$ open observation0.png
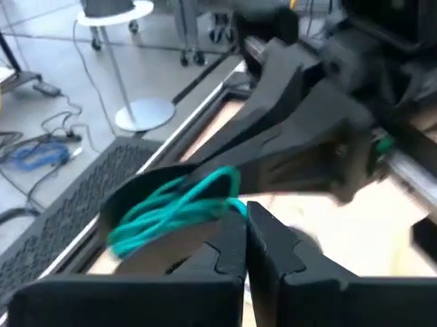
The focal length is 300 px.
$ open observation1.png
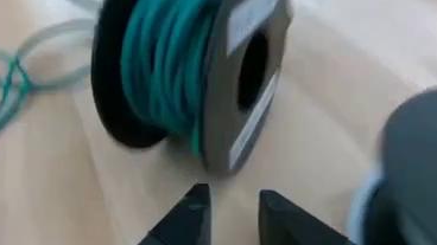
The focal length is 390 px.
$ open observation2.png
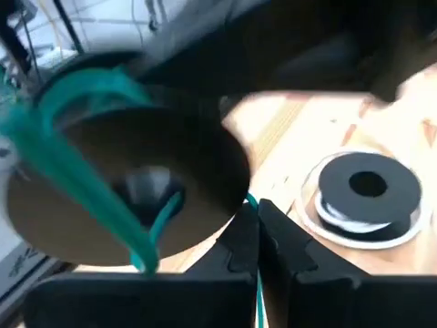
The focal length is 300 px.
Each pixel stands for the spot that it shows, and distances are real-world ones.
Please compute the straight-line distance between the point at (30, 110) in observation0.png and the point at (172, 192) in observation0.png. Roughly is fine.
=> The distance is about 252 cm.
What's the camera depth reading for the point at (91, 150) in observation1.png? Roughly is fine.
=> The camera is 14 cm from the point at (91, 150) in observation1.png.
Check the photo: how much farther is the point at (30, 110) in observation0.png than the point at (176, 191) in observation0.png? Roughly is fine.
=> Looks like 206 cm.
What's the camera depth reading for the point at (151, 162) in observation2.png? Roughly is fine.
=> The depth is 9 cm.
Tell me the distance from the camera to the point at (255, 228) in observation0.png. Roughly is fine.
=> About 8 cm from the camera.
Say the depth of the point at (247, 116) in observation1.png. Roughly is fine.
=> The camera is 13 cm from the point at (247, 116) in observation1.png.
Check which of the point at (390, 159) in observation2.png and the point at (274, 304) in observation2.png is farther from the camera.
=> Probably the point at (390, 159) in observation2.png.
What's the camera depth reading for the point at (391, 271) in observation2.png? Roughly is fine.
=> I'd estimate 19 cm.
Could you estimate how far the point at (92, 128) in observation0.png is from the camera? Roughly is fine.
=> Depth: 191 cm.
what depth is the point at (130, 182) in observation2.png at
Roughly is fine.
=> 9 cm, roughly.
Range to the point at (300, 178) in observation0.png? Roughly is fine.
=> Approximately 14 cm.
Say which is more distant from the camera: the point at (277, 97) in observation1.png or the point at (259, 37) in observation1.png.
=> The farther one is the point at (277, 97) in observation1.png.
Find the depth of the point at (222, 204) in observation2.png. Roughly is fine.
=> I'd say 11 cm.
